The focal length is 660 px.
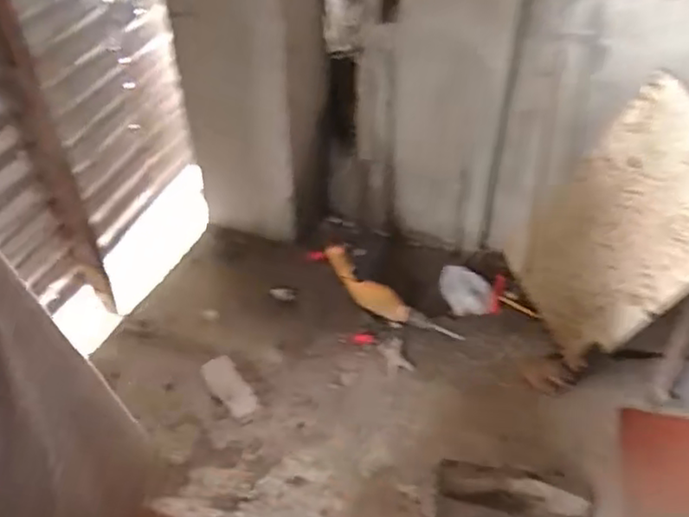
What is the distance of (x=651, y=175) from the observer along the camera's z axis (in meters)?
1.444

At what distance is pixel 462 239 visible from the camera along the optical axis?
81.43 inches

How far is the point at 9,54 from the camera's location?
129.4 centimetres

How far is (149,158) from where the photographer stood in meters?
1.788

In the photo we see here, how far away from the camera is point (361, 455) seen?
143.3 centimetres

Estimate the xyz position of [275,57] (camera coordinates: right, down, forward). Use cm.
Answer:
(-16.0, -47.3, 162.0)

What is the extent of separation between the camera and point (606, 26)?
1.423m

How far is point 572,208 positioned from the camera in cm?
166.7

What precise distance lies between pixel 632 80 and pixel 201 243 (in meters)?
1.195

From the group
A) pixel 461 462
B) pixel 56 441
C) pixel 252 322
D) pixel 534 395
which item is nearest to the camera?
pixel 56 441

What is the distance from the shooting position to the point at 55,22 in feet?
4.937

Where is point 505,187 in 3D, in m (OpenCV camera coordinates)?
(0.469, -0.204, 1.913)

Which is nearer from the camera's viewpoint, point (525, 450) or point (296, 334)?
point (525, 450)

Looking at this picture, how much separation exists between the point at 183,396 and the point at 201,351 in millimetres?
136

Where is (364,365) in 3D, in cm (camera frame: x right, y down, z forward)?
(5.0, 26.2, 159.9)

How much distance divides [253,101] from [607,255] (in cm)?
94.9

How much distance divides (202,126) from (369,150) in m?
0.463

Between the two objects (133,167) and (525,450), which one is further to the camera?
(133,167)

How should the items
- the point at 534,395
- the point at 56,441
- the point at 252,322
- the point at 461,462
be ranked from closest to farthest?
1. the point at 56,441
2. the point at 461,462
3. the point at 534,395
4. the point at 252,322

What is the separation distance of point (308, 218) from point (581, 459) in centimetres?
107.1

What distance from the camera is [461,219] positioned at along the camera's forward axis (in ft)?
6.710

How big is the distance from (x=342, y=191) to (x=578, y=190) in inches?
27.30
